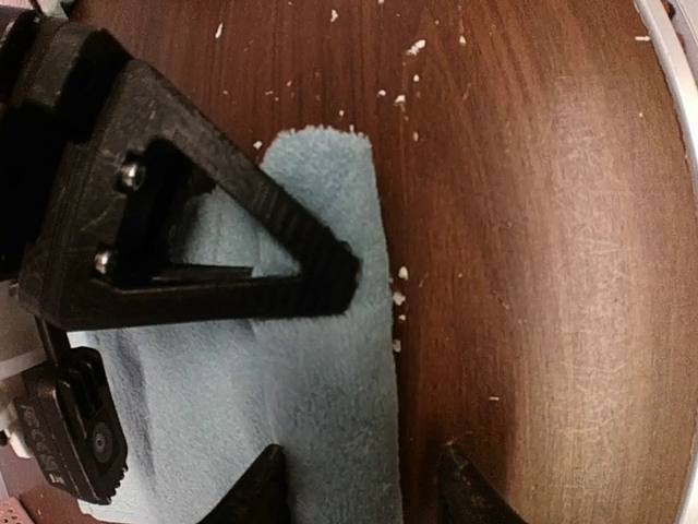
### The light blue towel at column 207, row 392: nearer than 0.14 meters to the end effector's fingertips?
yes

